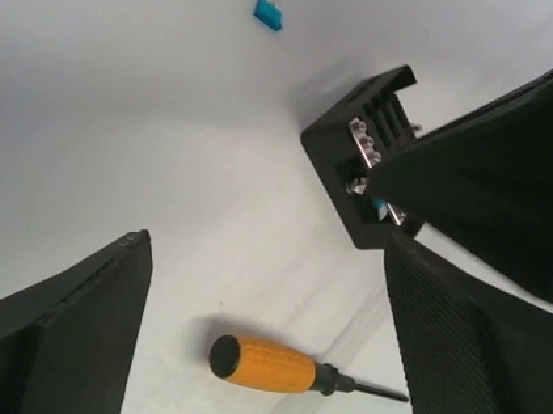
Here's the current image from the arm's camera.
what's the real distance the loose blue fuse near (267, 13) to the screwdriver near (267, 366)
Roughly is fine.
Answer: 187 mm.
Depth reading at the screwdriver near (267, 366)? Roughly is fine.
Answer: 236 mm.
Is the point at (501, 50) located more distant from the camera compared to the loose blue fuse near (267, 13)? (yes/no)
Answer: Yes.
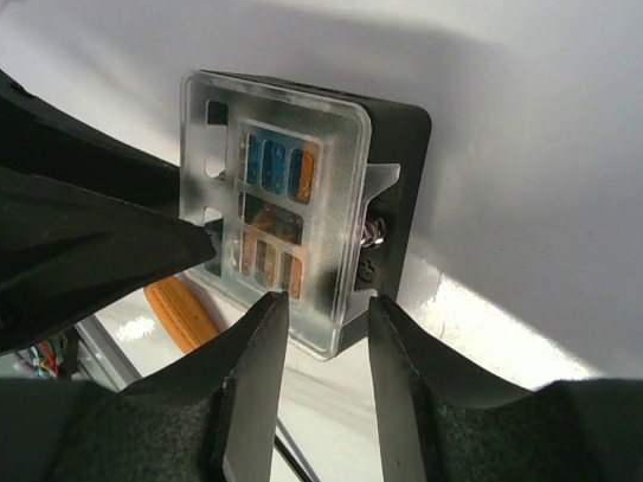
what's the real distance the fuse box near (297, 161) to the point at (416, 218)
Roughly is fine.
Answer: 47 mm.
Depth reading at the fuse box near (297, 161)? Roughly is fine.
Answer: 150 mm.
